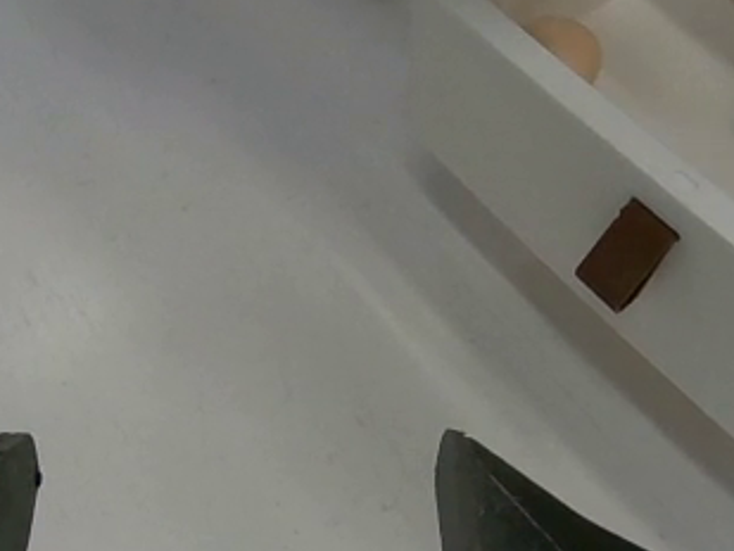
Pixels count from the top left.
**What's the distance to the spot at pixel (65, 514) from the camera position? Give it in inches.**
~14.5in

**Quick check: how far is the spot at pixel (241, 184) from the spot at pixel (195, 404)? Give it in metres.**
~0.127m

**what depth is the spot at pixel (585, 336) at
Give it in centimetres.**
~44.0cm

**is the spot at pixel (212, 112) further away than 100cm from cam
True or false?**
False

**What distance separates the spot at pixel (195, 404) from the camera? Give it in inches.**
~15.8in

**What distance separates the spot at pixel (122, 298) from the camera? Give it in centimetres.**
~43.0cm

